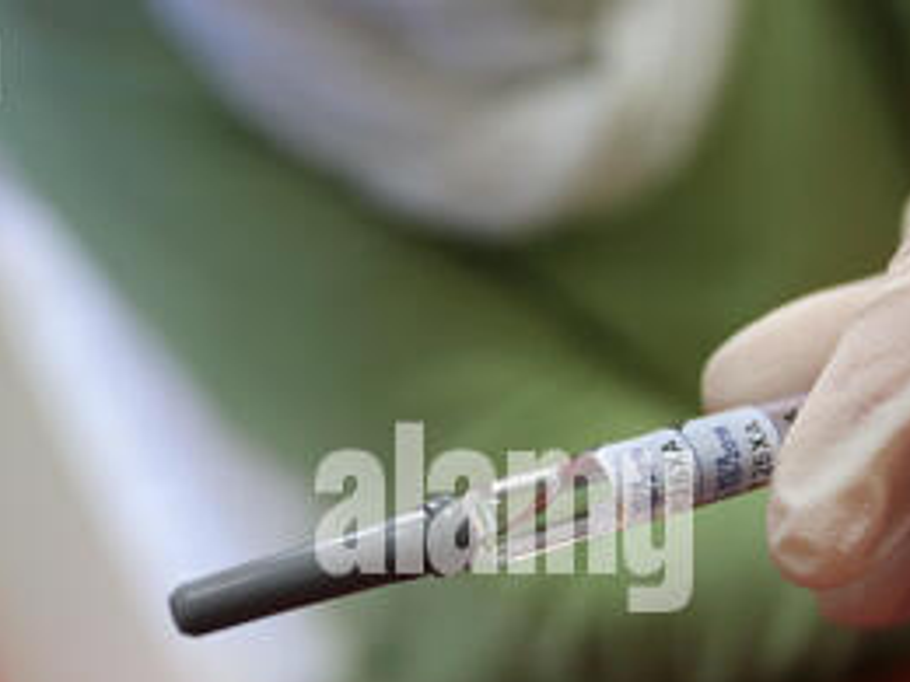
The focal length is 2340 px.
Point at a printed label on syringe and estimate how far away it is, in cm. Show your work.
Pixel: (694, 463)
Opposite edges: (614, 484), (792, 421)
Span in the image = √((792 - 614)² + (484 - 421)²) = 189 px
Physical span ≈ 2.2 cm
Depth = focal length · physical span / span in the image = 2340 · 2.2 / 189 = 27.2 cm
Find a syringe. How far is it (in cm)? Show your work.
Pixel: (509, 515)
Opposite edges: (173, 613), (789, 424)
Span in the image = √((789 - 173)² + (613 - 424)²) = 644 px
Physical span ≈ 7.5 cm
Depth = focal length · physical span / span in the image = 2340 · 7.5 / 644 = 27.3 cm
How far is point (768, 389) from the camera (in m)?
0.291
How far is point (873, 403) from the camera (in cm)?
26.9
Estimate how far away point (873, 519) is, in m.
0.267
